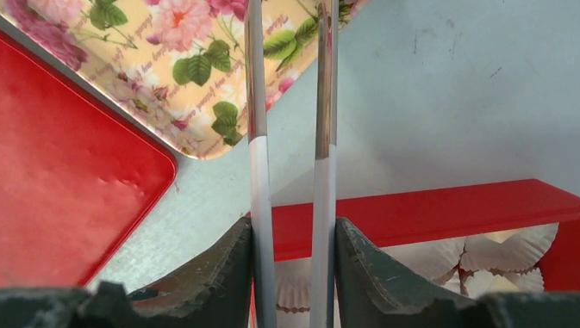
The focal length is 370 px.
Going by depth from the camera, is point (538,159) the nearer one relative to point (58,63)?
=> no
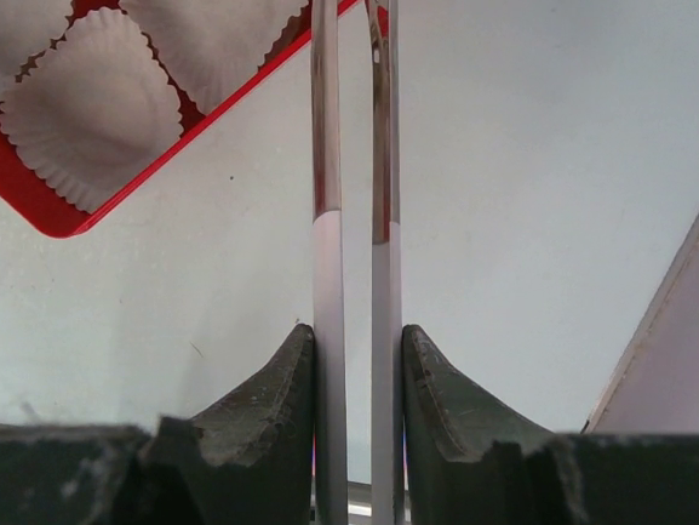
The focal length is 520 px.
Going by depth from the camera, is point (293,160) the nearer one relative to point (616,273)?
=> yes
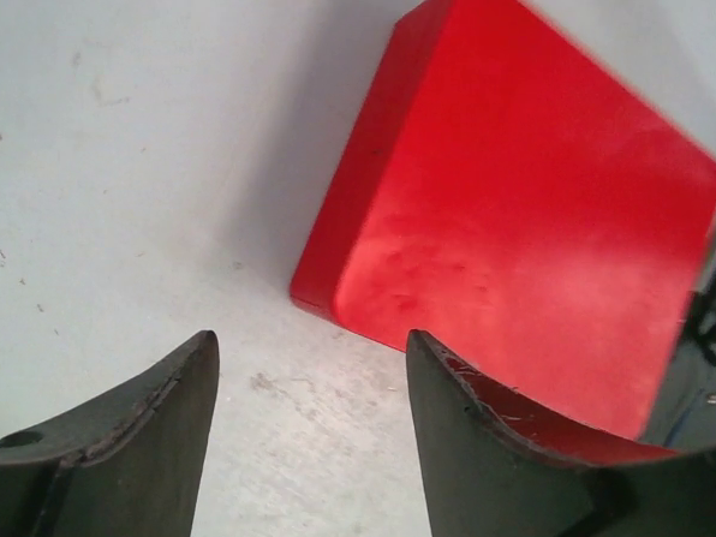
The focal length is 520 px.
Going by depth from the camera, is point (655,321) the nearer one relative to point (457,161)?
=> no
